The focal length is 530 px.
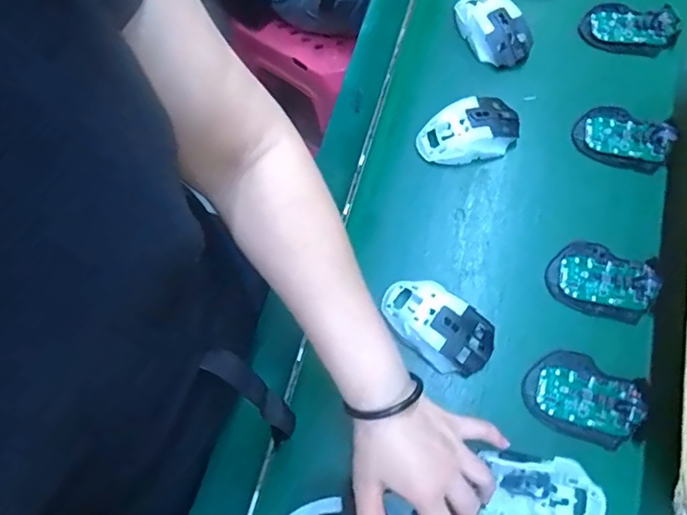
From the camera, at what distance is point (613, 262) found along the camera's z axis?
52.1cm

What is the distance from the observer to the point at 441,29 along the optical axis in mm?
666

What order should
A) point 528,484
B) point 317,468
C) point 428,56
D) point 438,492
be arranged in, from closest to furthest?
point 438,492 < point 528,484 < point 317,468 < point 428,56

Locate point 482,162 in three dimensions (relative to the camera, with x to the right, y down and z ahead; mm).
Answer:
(157, -107, 574)

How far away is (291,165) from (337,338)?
12.8 cm

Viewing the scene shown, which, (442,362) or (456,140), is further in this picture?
(456,140)

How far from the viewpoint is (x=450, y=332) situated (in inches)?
19.33

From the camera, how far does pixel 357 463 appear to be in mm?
412

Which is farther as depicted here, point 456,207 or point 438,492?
point 456,207

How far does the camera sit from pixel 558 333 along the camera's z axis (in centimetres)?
51.2

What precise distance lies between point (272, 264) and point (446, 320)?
193mm

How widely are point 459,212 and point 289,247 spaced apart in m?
0.258

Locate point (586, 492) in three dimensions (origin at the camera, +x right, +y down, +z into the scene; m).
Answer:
(0.209, 0.201, 0.444)

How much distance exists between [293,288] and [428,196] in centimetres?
25.1

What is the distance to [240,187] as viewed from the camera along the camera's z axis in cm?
35.3

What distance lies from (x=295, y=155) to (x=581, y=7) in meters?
0.512

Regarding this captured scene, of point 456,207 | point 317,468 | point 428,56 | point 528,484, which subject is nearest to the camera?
point 528,484

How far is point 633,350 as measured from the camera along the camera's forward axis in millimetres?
495

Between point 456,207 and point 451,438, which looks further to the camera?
point 456,207

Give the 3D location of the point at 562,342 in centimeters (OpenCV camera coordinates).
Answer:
(21.9, 8.4, 50.9)

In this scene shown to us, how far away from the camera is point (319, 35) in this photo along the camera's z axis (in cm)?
99.8

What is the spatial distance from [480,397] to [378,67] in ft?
1.323

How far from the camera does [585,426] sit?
478mm
